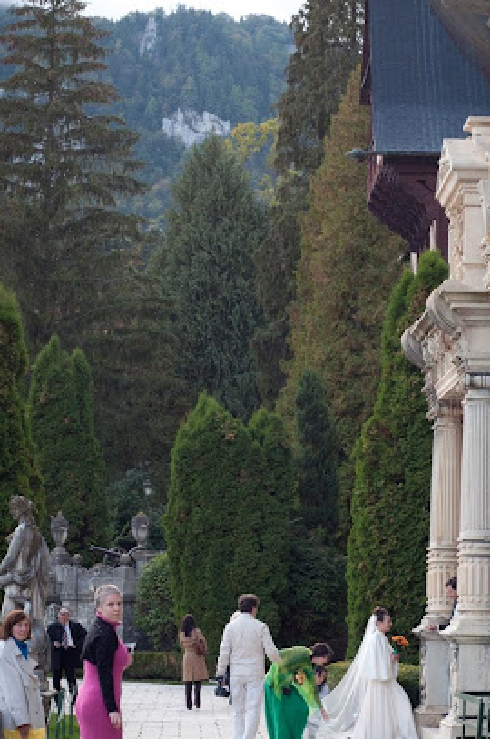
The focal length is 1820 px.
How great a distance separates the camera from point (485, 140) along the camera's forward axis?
20.0 metres

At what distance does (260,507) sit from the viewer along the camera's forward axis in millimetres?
39025

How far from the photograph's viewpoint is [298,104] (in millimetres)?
57099

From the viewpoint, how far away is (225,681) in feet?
92.2

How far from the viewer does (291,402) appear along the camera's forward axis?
4889 centimetres

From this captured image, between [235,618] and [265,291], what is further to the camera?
[265,291]

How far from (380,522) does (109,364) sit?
2618 cm

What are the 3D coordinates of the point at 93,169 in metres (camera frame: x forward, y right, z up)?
(60.11, -4.99, 6.58)

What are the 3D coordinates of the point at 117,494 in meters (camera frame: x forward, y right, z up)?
(55.35, -3.88, -3.80)

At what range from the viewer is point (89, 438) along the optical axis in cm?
5056

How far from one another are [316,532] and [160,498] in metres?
16.2

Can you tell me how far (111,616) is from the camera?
1167 cm

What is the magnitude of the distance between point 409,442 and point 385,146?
567cm

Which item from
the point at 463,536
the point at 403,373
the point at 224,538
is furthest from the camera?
the point at 224,538

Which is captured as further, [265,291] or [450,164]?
[265,291]

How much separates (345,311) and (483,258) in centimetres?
2732

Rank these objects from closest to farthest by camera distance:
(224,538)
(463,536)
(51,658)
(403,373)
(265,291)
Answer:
(463,536), (51,658), (403,373), (224,538), (265,291)

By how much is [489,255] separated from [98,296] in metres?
38.4

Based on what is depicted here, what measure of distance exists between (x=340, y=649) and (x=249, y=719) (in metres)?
20.7

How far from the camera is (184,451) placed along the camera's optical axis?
130 feet

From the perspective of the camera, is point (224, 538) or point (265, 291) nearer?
point (224, 538)

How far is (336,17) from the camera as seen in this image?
185 feet

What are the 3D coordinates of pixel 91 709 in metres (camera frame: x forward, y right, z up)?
(11.56, -0.97, -2.15)
